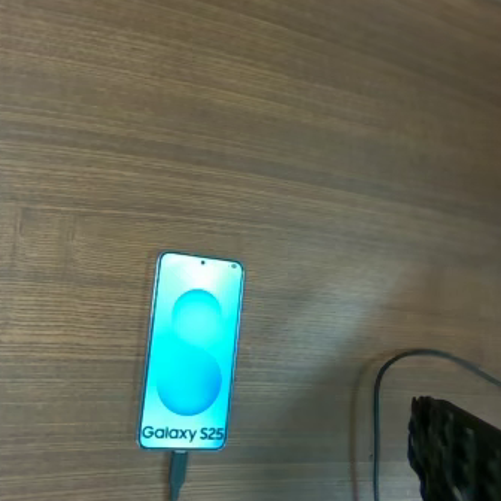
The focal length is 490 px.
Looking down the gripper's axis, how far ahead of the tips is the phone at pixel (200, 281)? approx. 25.3 cm
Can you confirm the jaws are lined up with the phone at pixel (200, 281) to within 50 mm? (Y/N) N
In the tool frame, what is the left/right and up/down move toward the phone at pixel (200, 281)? right: 0.6 cm, down: 11.3 cm
